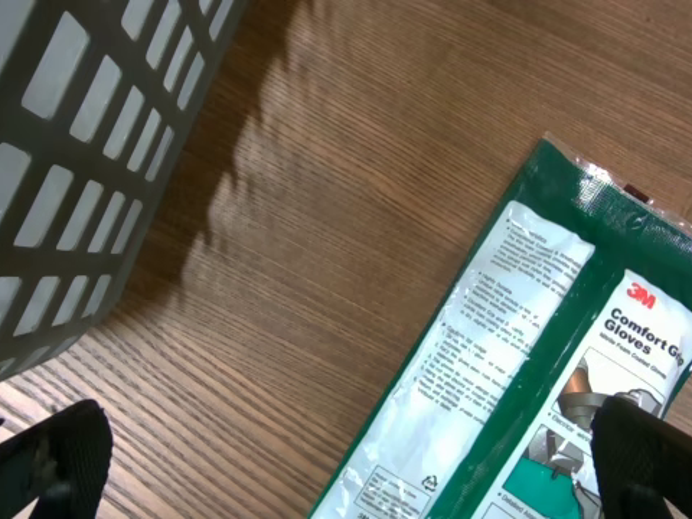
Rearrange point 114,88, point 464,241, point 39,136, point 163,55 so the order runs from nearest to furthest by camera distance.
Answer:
point 39,136 → point 114,88 → point 163,55 → point 464,241

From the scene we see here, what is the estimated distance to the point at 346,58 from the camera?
0.268 m

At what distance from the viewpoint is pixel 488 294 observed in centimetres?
24.5

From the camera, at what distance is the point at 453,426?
0.780 feet

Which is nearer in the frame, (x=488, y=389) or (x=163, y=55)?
(x=163, y=55)

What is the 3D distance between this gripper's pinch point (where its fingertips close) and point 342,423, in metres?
0.169

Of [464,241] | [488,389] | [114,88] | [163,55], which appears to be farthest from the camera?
[464,241]

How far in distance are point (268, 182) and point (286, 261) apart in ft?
0.150

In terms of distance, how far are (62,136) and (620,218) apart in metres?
0.265

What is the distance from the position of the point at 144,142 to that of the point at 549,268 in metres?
0.208

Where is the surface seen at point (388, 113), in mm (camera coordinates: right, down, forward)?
(24, -83, 265)

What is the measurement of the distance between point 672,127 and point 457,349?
0.180 metres

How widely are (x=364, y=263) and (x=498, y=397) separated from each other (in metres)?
0.099

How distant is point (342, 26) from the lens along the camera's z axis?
0.269 meters

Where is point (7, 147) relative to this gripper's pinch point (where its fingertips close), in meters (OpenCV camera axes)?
(-0.091, -0.064, 0.031)

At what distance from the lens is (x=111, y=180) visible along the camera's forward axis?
0.191 metres

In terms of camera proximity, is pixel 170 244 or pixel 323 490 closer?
pixel 323 490

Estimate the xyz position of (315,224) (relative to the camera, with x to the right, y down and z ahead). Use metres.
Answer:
(-0.017, -0.020, 0.262)

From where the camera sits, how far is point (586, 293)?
243 millimetres

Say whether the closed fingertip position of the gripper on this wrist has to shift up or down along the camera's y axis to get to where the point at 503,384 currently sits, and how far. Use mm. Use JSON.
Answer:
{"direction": "down", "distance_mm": 31}

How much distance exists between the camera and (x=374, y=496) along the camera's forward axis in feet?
0.770

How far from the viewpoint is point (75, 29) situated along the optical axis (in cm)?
13.2

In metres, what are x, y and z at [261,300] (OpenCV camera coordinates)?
(-0.046, 0.023, 0.259)

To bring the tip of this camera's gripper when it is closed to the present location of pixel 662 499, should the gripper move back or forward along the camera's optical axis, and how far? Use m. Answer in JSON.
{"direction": "back", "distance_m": 0.022}

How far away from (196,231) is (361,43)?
14.2 centimetres

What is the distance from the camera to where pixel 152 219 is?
0.255m
